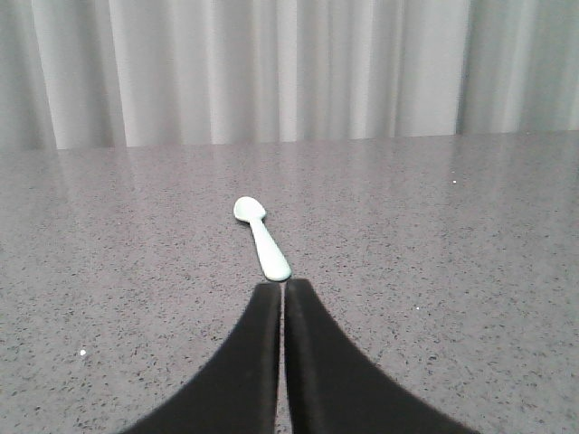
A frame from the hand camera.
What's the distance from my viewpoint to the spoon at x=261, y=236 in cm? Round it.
I'd say 41 cm.

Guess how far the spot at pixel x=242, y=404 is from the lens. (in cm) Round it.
About 7 cm.

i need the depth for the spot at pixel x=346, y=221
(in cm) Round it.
Close to 46 cm.

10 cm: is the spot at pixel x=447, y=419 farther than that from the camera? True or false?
False

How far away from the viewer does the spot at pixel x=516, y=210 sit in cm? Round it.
Around 48 cm.

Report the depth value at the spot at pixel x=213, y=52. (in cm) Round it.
I'd estimate 72 cm.

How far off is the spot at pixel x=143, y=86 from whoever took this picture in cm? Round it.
75 cm.

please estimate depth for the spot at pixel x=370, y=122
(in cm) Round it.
About 78 cm from the camera.

